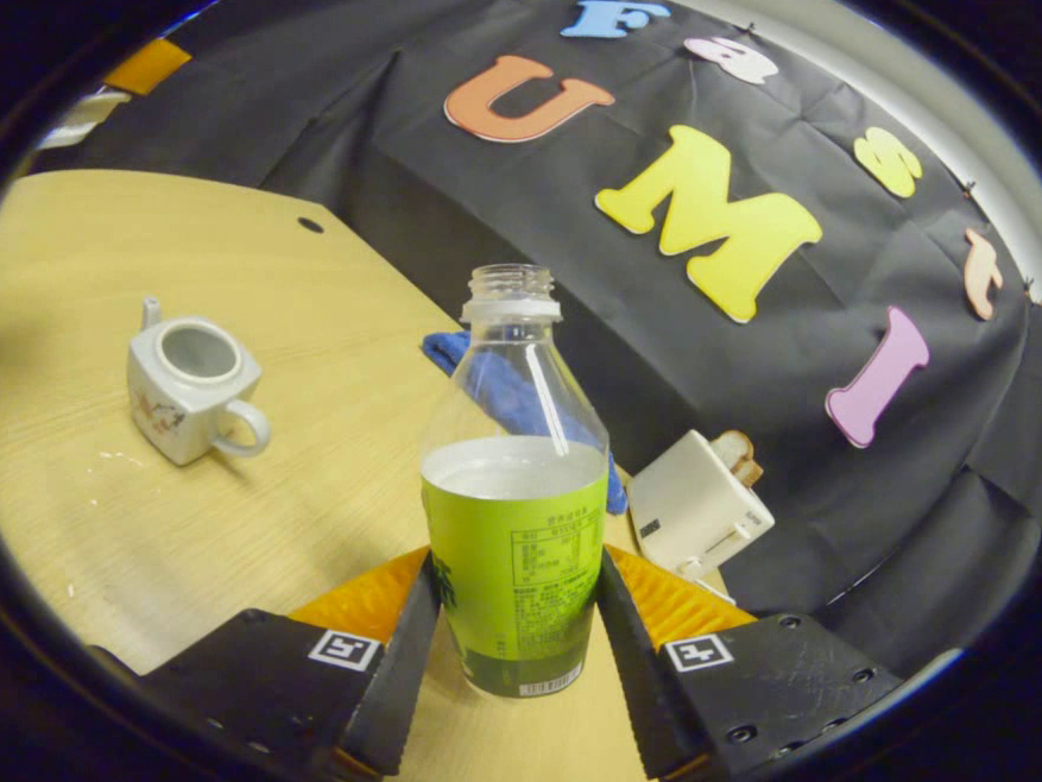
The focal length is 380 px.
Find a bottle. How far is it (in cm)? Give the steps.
Position in the image: (513, 451)
Edges: (422, 481), (606, 481)
Apparent size = 606 - 422 = 184 px
Physical size ≈ 5.3 cm
Distance from the camera = focal length × physical size / apparent size = 380 × 5.3 / 184 = 10.9 cm
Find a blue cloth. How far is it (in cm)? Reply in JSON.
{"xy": [498, 385], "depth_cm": 10.8}
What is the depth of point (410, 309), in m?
0.603
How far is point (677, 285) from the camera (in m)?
0.594
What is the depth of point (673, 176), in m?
0.569
